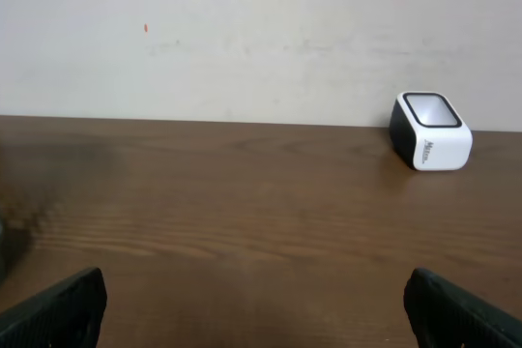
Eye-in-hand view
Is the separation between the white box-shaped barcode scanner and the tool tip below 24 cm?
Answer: No.
